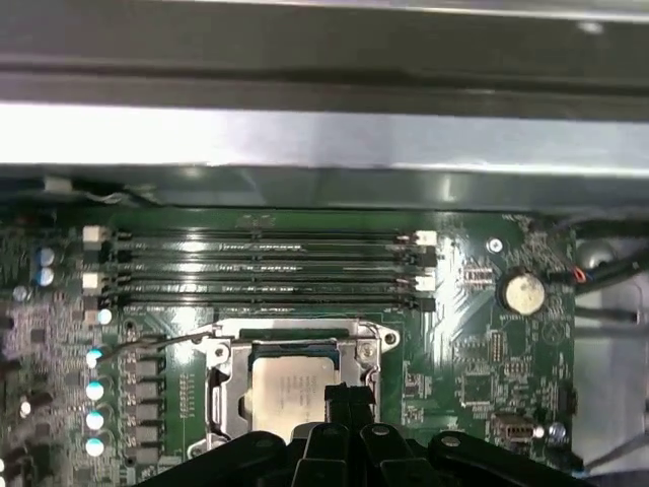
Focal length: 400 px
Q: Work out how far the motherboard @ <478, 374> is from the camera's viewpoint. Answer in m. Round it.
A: 0.20 meters or so.
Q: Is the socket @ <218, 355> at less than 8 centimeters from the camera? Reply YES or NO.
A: NO.
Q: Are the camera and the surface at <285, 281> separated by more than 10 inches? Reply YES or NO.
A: NO.
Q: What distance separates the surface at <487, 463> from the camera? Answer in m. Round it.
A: Depth: 0.10 meters.
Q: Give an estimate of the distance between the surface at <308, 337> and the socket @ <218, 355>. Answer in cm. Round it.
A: My estimate is 4 centimeters.
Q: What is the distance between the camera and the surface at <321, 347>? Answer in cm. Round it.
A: Roughly 19 centimeters from the viewpoint.
